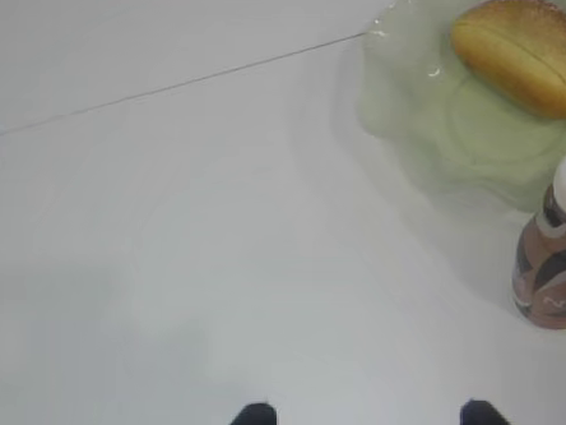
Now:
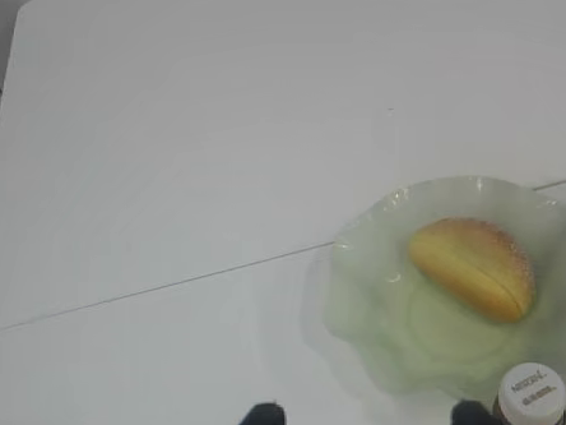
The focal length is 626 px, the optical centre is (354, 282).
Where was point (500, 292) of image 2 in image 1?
[555, 82]
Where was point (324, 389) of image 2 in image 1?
[357, 193]
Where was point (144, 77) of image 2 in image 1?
out of view
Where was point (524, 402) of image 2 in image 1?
out of view
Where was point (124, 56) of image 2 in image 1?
out of view
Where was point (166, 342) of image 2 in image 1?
[190, 144]
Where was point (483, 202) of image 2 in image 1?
out of view
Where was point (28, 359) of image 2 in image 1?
[51, 161]
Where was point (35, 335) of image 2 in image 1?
[54, 136]
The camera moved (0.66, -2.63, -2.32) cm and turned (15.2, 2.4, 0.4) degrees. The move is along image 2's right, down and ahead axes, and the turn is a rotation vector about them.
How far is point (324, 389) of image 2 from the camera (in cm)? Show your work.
Same point in image 1: (357, 193)
Lens distortion: small
Corrected for the turn = (357, 193) rotated by (-15.2, -2.4, -0.4) degrees = (331, 360)
Parallax in y = 360 - 389 = -29 px
Pixels from centre = 360 - 282 = 78 px
Depth = (focal length × move down - pixels from centre × move ahead) / parallax = (626 × (-2.63) - 78 × (-2.32)) / (-29) = (-1646.38 - (-180.96)) / (-29) = -1465.42 / (-29) = 50.5 cm
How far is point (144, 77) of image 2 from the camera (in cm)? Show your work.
Same point in image 1: out of view, so can't triangulate
Estimated depth ≈ 80.3 cm
